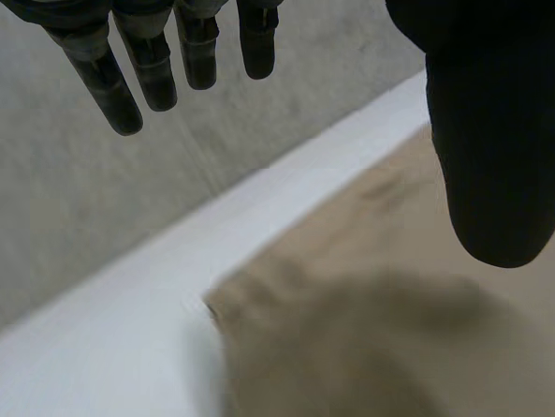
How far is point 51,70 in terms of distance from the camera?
0.53 m

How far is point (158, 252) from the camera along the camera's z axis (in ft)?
1.80

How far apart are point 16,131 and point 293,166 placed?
42.2 cm

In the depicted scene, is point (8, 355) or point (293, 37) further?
point (293, 37)

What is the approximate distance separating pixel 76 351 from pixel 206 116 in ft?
1.36

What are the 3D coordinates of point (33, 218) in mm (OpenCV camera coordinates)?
(-370, 16, 544)

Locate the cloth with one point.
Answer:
(382, 364)

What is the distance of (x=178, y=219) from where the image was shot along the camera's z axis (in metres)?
0.64

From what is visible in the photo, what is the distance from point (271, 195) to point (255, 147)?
16.7cm

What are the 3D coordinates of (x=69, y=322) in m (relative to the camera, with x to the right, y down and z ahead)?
(-0.270, 0.149, 0.466)

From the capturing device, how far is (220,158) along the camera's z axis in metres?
0.66

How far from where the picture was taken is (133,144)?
0.59 m

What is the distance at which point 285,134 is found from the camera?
713 millimetres

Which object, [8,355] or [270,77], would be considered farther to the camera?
[270,77]

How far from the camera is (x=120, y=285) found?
50.1 centimetres

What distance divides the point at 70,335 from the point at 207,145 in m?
0.36

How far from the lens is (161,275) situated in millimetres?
468
